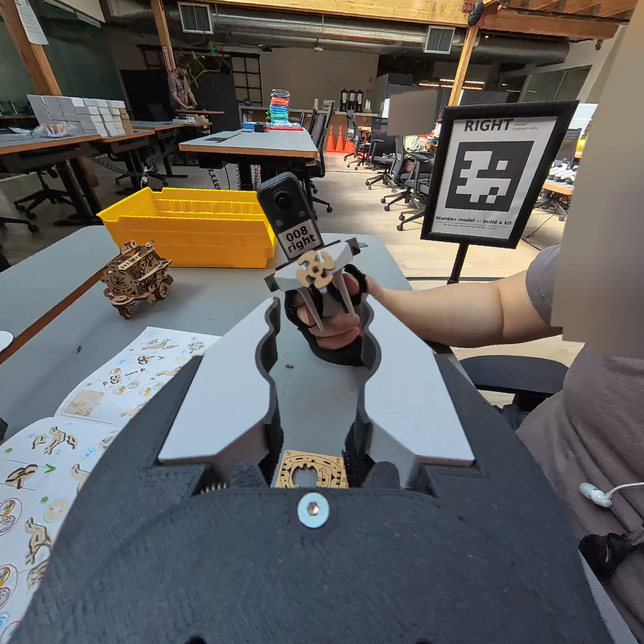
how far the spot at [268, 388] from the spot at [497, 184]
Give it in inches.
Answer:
roughly 32.1 inches
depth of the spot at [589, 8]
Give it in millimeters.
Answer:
roughly 4678 millimeters
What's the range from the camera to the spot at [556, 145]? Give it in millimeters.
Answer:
roughly 580 millimeters
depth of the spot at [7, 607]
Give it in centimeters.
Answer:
roughly 16.9 centimeters
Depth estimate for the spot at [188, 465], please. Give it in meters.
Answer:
roughly 0.062 meters
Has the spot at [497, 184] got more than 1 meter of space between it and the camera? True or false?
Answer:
false
